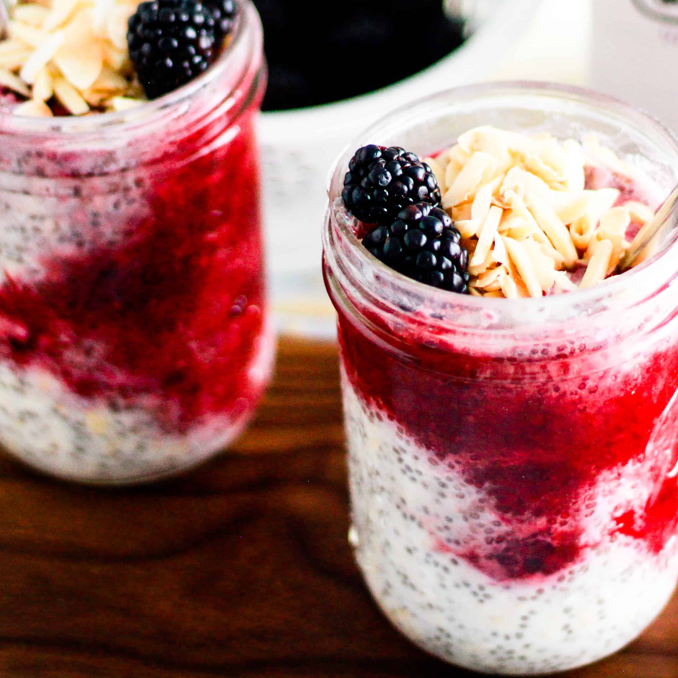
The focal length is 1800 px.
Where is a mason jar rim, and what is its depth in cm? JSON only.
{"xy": [522, 306], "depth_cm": 33.6}
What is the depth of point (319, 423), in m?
0.486
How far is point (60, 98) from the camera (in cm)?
40.5
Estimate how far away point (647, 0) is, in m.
0.488
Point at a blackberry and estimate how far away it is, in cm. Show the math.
Pixel: (422, 247)
Edges: (380, 226), (469, 275)
Size in pixels = sqrt((469 - 380)^2 + (275 - 226)^2) = 102 px
Actual size: about 2.0 cm
Distance = focal length * actual size / size in pixels = 1800 * 2.0 / 102 = 35.3 cm
